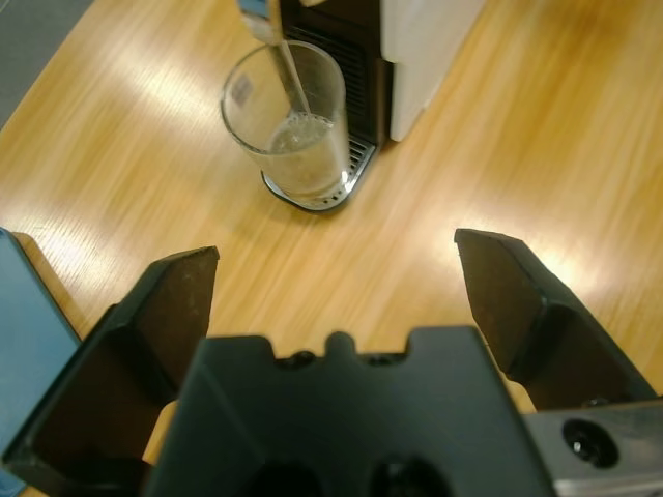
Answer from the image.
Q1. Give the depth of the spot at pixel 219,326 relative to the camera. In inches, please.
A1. 10.6 in

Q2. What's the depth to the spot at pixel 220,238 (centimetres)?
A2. 28.4 cm

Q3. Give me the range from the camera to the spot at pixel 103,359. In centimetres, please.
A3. 6.9 cm

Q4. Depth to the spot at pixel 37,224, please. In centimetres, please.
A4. 31.3 cm

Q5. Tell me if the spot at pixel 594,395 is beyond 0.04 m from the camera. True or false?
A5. true

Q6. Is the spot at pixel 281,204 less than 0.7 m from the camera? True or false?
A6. true

